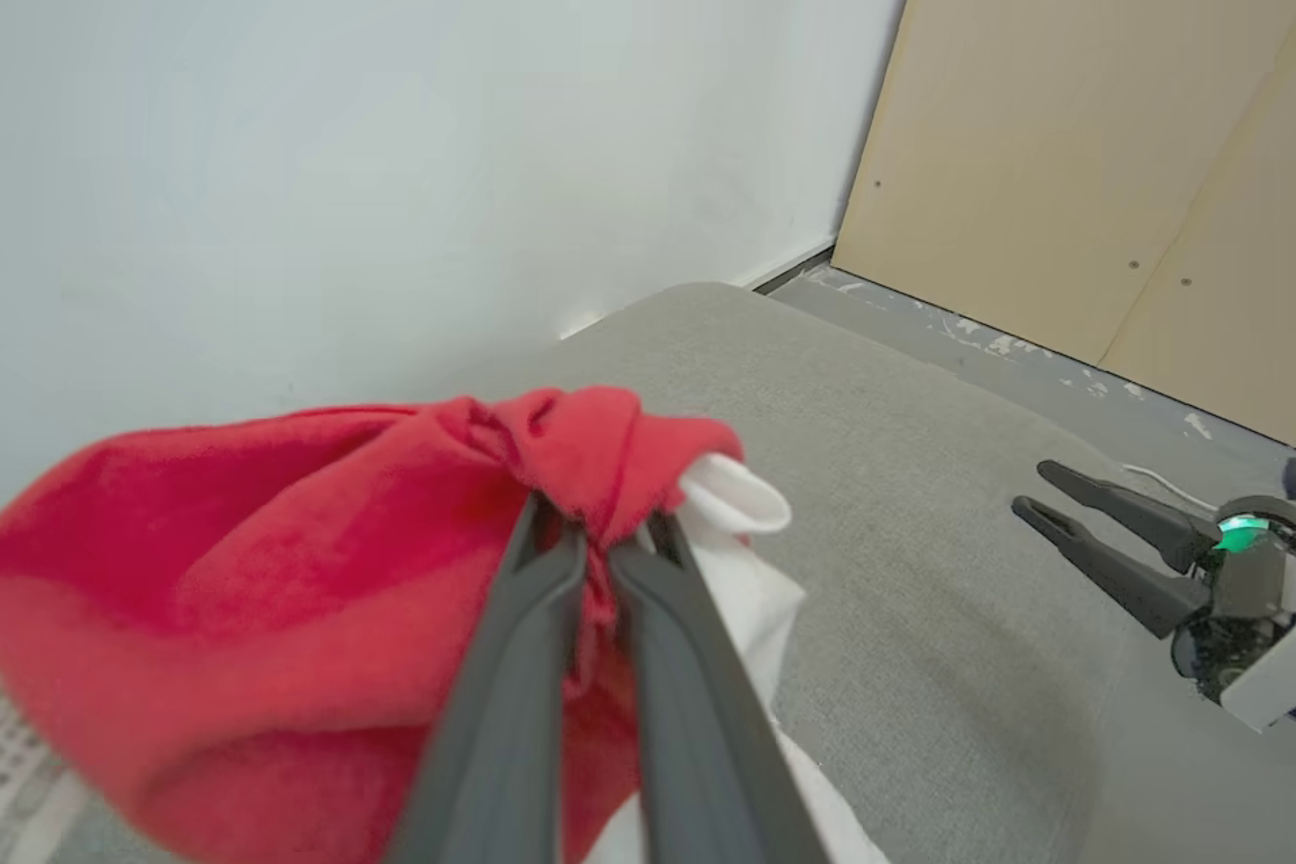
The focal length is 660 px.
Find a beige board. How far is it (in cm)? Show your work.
Position in the image: (1101, 8)
Edge pixels: (905, 11), (1229, 134)
Size in pixels = sqrt((1229 - 905)^2 + (134 - 11)^2) = 347 px
Physical size: about 51.1 cm
Depth = focal length * physical size / size in pixels = 660 * 51.1 / 347 = 97.2 cm
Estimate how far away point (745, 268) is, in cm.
119.1
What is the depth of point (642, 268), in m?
0.97
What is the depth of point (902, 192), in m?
1.26
